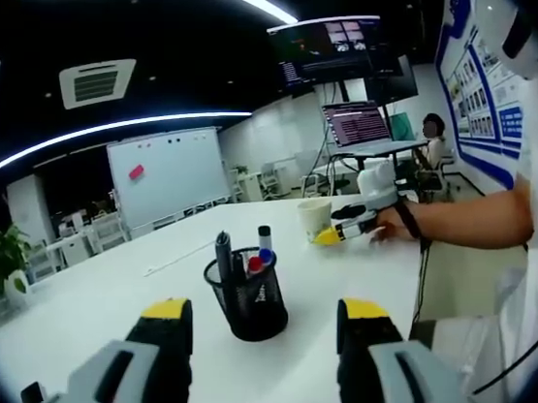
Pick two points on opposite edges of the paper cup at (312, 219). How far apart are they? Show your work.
Real size ≈ 6.0 cm
Edge pixels: (302, 222), (330, 215)
Size in the image = √((330 − 302)² + (222 − 215)²) = 29 px
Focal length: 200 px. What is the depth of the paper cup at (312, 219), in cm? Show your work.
Distance from the camera = focal length × real size ÷ size in the image = 200 × 6.0 ÷ 29 = 41.4 cm
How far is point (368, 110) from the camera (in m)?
0.85
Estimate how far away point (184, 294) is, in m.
0.36
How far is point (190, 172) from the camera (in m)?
1.44
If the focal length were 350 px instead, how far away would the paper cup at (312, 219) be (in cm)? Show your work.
Distance from the camera = focal length × real size ÷ size in the image = 350 × 6.0 ÷ 29 = 72.4 cm
